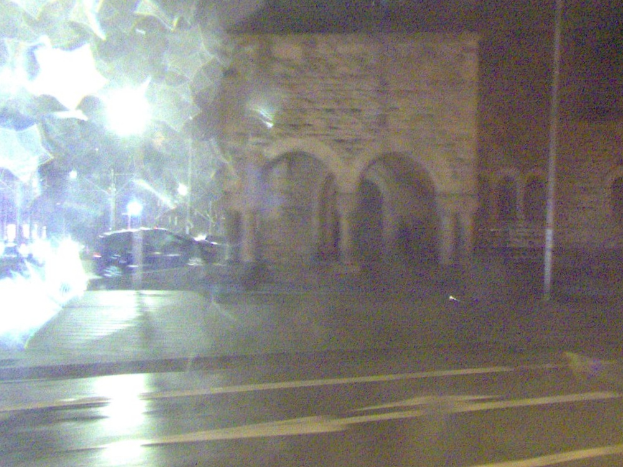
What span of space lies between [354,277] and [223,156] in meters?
4.95

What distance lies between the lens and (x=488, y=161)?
23.1 m

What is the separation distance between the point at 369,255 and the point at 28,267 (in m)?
10.8

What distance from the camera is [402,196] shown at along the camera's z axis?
21850mm

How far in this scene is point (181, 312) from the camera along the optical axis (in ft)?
36.1

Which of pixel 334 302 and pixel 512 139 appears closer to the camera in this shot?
pixel 334 302

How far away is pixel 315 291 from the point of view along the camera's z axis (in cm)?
1441

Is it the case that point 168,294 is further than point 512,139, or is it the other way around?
point 512,139

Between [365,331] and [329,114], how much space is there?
8692mm

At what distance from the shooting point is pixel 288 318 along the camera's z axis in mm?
10457

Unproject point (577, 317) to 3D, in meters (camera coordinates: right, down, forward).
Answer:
(4.80, 1.46, 10.78)

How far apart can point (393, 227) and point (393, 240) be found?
527mm

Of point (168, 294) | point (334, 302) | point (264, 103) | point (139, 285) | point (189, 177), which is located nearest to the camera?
point (334, 302)

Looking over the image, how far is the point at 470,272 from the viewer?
1459 centimetres

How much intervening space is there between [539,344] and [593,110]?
54.1 feet

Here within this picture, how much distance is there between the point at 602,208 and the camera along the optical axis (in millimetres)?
22570

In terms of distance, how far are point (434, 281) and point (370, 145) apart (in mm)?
4030

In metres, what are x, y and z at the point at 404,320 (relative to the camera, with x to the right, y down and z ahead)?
(1.58, 1.43, 10.36)

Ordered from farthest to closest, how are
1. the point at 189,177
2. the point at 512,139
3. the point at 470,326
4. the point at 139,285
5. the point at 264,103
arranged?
the point at 189,177
the point at 512,139
the point at 264,103
the point at 139,285
the point at 470,326

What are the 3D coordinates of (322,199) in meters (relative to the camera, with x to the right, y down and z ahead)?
(0.40, -1.21, 22.46)

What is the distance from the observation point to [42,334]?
353 inches

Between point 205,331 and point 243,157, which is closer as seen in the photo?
point 205,331

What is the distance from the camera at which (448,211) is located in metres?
16.4
